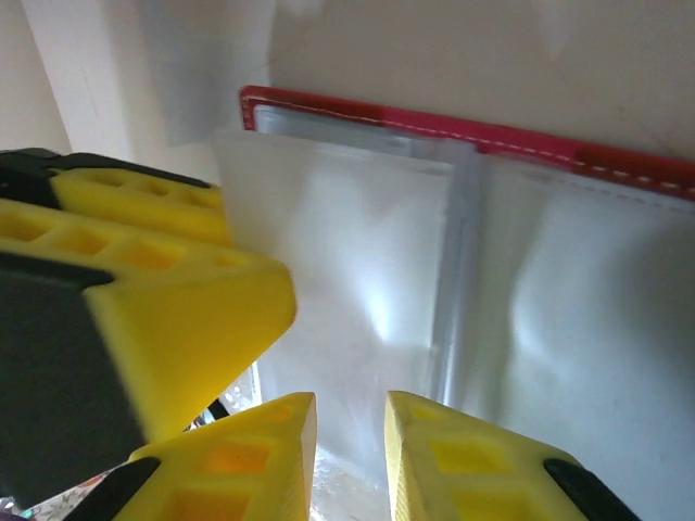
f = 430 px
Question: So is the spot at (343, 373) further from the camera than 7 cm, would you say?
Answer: yep

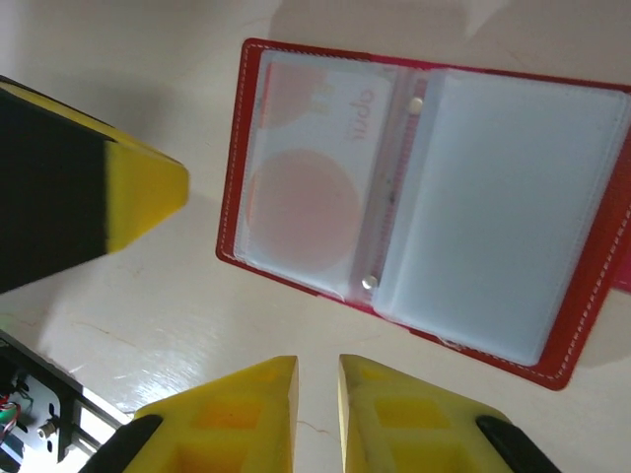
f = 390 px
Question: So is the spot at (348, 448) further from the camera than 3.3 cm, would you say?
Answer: yep

